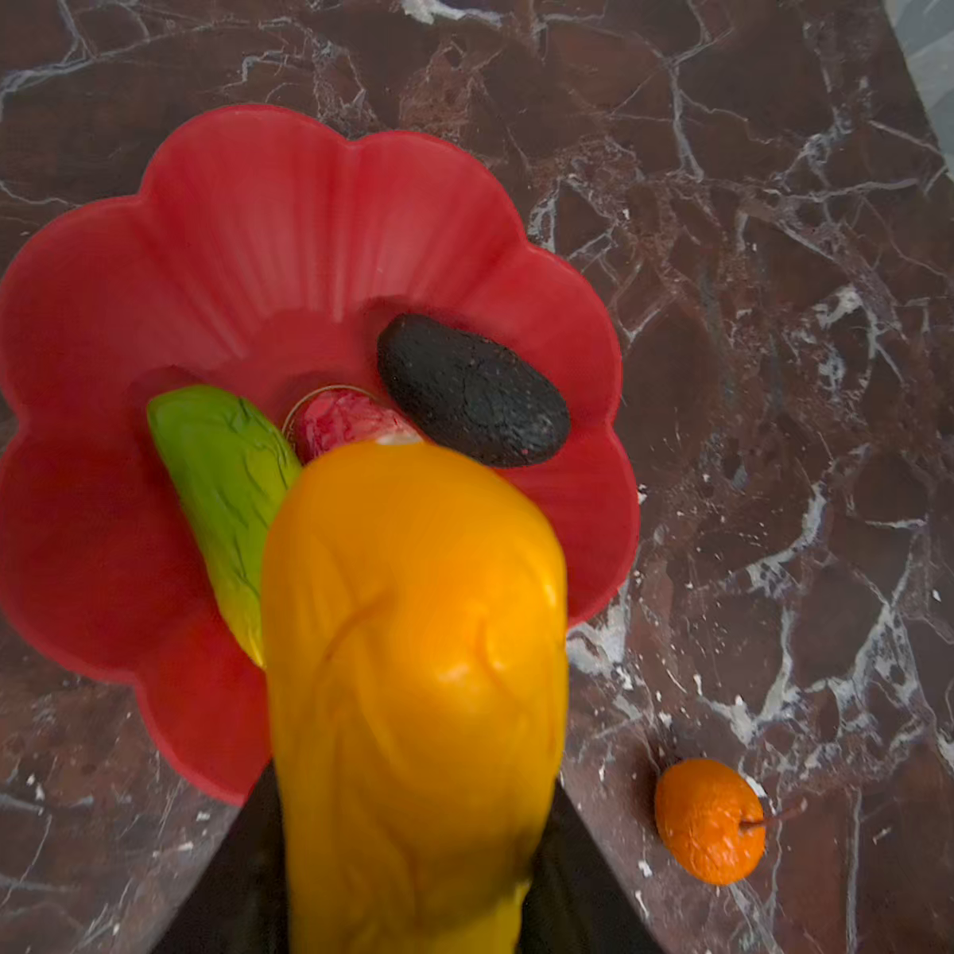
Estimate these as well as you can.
[request] If the picture were rotated 90 degrees clockwise, would the dark avocado appear below or above the green-yellow fruit at (230,462)?
[reply] Below.
[request] Putting the dark avocado and the small orange at (707,803) in a lunchbox without changing their sideways order in the image, on which side does the dark avocado end up: right or left?
[reply] Left.
[request] With y growing downward, would a filter keeping objects whose y is greater than the y of the small orange at (707,803) keep the dark avocado?
[reply] No.
[request] A curtain is lowered over the photo from its top edge. Which of the small orange at (707,803) or the green-yellow fruit at (230,462) gets covered first?
[reply] The green-yellow fruit.
[request] Which side of the image is free of the red fruit bowl at (235,280), left or right?
[reply] Right.
[request] If the photo were flipped horizontally, which side would the small orange at (707,803) be on, right or left?
[reply] Left.
